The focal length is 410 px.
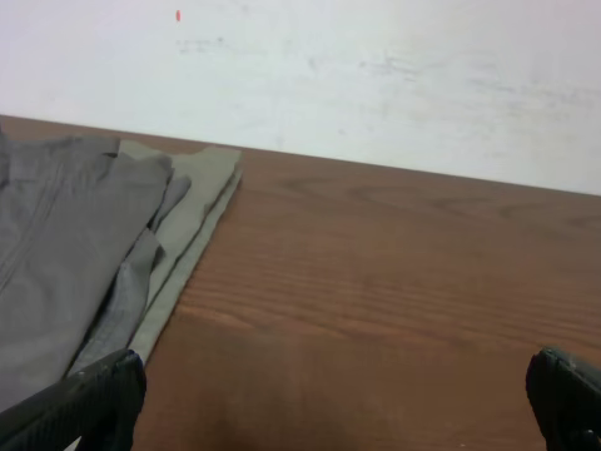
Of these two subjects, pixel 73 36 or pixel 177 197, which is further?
pixel 73 36

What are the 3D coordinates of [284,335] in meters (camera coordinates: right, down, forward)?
(-0.011, 0.086, 0.321)

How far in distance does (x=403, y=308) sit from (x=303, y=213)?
17.2cm

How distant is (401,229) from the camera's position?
1.537 ft

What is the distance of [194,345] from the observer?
0.306 meters

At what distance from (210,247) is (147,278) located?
0.276ft

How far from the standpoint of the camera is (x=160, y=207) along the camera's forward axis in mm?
410

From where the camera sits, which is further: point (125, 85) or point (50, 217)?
point (125, 85)

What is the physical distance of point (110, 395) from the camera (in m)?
0.085

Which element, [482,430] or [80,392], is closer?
[80,392]

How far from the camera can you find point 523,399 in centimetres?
28.7

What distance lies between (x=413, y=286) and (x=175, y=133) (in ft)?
1.357

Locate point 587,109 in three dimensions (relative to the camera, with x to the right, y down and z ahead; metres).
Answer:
(0.410, -0.166, 0.540)

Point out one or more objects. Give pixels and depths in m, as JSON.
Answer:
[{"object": "grey cloth", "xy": [23, 264], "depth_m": 0.322}]

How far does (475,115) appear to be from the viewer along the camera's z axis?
559 mm

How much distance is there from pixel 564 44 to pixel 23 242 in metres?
0.638

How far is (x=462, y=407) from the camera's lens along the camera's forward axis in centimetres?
27.7

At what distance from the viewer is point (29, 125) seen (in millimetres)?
594
